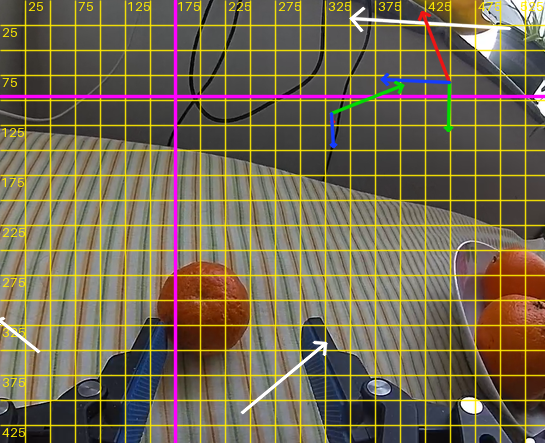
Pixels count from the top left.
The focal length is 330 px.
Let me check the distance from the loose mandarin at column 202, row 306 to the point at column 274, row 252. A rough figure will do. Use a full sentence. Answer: Between the loose mandarin at column 202, row 306 and the point at column 274, row 252, the distance is 0.08 m.
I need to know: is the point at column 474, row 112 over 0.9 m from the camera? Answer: No.
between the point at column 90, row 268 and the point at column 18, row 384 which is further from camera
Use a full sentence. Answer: From the camera's viewpoint, the farther of the point at column 90, row 268 and the point at column 18, row 384 is the point at column 90, row 268.
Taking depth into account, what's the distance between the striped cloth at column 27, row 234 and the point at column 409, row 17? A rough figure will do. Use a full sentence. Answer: The distance of the striped cloth at column 27, row 234 from the point at column 409, row 17 is about 0.42 m.
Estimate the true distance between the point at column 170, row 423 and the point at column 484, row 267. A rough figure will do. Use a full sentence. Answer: Between the point at column 170, row 423 and the point at column 484, row 267, the distance is 0.26 m.
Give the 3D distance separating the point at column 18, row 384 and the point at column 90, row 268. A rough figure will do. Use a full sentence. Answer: The real-world distance between the point at column 18, row 384 and the point at column 90, row 268 is approximately 0.07 m.
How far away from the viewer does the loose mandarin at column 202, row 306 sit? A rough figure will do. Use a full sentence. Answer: Along the camera's viewing axis, the loose mandarin at column 202, row 306 is 0.12 m out.
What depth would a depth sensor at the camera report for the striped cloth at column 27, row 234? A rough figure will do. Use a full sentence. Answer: The distance between the lens and the striped cloth at column 27, row 234 is 0.13 m.
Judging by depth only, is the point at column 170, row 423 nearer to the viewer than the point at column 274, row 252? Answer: Yes.
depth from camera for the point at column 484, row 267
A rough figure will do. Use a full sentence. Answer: From the viewpoint of this photo, the point at column 484, row 267 is 0.24 m away.
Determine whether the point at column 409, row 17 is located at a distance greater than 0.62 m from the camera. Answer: No.
